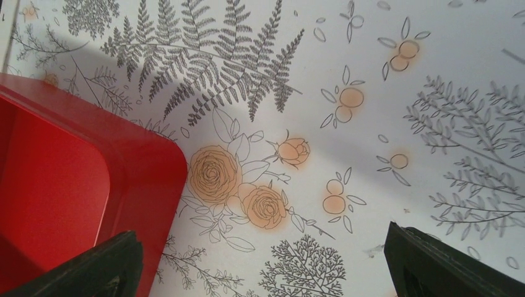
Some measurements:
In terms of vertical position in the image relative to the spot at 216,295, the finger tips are further up.
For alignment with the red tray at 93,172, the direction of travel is left.
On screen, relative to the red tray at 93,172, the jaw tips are lower.
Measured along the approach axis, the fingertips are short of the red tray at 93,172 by 4.2 in.
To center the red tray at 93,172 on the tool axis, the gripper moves 5.5 in to the left and 1.4 in down.
